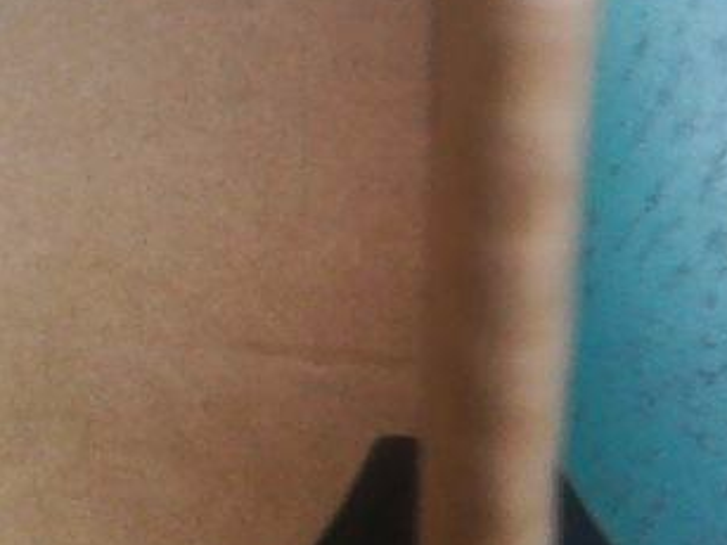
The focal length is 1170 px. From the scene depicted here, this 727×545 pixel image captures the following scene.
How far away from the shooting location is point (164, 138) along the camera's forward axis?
166mm

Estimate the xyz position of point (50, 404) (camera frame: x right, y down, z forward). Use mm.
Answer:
(-46, 19, 179)

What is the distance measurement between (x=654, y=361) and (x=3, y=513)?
0.370 ft

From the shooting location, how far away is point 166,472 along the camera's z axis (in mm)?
180

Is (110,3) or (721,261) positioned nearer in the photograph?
(110,3)

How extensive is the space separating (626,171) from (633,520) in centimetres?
6.4

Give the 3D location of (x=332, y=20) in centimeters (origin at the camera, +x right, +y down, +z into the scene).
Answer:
(-0.4, -3.5, 16.0)

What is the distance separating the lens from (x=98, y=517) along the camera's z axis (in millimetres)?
184

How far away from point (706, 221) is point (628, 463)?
4.6cm

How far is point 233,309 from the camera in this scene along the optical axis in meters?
0.172

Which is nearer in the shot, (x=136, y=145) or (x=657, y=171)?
(x=136, y=145)

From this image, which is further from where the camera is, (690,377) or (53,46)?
(690,377)

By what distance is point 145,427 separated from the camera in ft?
0.586

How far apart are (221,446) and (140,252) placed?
1.25 inches

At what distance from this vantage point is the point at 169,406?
0.177m

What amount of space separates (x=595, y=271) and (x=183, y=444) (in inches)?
3.26

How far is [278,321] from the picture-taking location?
172mm

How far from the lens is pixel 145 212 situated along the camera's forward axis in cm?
16.9

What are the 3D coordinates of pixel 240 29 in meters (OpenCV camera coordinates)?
(-0.017, -0.033, 0.161)

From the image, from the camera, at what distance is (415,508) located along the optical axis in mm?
102
